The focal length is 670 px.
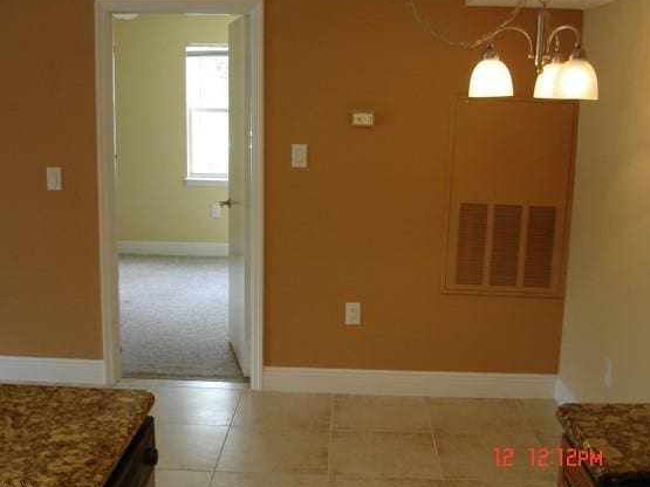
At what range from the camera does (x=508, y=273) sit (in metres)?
3.47

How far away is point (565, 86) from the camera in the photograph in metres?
2.02

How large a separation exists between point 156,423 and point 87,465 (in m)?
2.08

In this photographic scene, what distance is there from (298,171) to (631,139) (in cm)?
154

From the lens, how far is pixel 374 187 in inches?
134

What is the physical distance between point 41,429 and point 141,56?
5.74 m

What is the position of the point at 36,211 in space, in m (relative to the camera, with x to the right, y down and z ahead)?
(-1.52, -0.17, 3.51)

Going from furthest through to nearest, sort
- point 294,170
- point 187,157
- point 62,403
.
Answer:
point 187,157
point 294,170
point 62,403

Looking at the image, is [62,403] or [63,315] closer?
[62,403]

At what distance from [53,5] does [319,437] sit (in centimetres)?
248

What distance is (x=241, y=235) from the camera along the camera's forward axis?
12.2 feet

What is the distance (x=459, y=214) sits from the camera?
3412 millimetres

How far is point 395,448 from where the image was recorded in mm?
3039

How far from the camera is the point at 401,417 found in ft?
11.0

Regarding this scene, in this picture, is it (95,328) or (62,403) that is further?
(95,328)

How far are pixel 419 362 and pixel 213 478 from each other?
1.29m

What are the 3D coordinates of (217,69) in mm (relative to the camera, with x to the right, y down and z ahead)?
(-1071, -1729, 6616)

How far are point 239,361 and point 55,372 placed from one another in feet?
3.30

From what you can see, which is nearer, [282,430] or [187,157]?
[282,430]

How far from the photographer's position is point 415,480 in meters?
2.78

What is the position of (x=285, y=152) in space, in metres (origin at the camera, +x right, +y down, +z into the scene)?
(-0.20, -0.46, 3.39)

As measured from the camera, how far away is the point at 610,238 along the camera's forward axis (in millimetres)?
2962

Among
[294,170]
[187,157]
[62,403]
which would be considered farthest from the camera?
[187,157]
